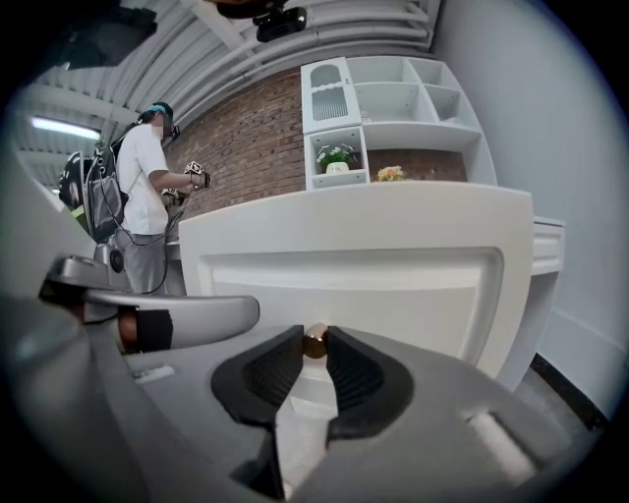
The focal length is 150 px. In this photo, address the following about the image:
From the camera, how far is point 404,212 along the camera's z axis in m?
0.094

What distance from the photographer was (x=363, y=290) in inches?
4.06

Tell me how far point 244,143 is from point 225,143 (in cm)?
26.9

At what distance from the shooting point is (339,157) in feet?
2.167

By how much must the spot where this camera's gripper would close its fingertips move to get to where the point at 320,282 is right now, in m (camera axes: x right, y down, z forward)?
(0.011, -0.030, 0.003)

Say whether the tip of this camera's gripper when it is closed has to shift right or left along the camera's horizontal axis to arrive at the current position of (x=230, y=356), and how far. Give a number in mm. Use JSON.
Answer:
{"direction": "left", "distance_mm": 33}

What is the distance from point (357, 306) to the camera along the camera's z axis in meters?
0.104

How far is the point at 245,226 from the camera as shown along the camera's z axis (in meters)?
0.114

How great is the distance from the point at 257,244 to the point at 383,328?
118mm

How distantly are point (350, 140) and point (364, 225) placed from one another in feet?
2.720

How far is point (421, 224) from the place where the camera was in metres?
0.090

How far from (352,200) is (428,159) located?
3.719 ft

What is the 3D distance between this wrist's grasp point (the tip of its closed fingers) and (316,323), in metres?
0.009

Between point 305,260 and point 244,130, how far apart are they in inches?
64.27

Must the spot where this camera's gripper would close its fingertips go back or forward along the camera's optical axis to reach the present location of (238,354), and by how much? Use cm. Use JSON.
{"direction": "back", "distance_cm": 4.7}

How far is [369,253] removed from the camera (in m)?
0.101

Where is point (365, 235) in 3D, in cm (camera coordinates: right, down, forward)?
(3.4, -1.1, 9.9)

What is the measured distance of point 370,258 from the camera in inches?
3.99

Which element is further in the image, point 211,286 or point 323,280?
point 211,286

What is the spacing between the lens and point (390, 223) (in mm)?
95

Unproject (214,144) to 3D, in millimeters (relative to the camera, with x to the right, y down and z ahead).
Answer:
(-1054, -1122, 1176)

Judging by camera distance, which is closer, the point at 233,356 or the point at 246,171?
the point at 233,356

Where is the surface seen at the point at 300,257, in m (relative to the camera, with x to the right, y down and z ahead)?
(-0.011, 0.005, 0.110)

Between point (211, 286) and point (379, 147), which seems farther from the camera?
point (379, 147)

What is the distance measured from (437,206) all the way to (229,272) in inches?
7.04

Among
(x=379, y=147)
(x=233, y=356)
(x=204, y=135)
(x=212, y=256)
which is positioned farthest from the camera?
(x=204, y=135)

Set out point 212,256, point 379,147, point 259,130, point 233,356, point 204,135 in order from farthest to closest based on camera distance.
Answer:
1. point 204,135
2. point 259,130
3. point 379,147
4. point 212,256
5. point 233,356
